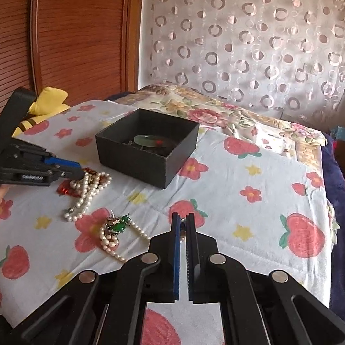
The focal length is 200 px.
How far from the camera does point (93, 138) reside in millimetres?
392

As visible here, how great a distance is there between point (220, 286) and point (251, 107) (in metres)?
2.17

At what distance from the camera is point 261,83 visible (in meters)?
1.74

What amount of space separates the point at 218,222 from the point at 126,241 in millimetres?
119

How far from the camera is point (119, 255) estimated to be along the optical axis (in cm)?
20.3

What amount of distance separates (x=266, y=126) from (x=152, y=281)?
50.16 inches

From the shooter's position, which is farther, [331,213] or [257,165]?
[331,213]

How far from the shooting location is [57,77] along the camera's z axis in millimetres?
840

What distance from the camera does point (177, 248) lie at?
0.293 feet

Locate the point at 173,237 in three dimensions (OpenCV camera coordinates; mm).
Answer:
(0, 32, 94)

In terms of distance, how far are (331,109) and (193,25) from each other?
1681 mm

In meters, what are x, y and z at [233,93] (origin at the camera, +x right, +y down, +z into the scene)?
(0.641, -0.846, 1.942)

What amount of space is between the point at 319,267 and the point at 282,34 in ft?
6.67

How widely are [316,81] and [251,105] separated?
2.541 ft

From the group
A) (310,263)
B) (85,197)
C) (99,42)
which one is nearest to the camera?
(310,263)

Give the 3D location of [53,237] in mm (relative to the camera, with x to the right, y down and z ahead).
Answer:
(-150, 81, 209)

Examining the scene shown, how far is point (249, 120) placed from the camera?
3.835 ft

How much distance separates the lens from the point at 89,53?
96.4 centimetres

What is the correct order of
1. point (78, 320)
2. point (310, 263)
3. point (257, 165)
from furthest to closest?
point (257, 165) → point (310, 263) → point (78, 320)

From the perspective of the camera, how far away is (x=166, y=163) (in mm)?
258

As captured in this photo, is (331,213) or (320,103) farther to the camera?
(320,103)

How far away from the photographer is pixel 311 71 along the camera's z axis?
1.39 m
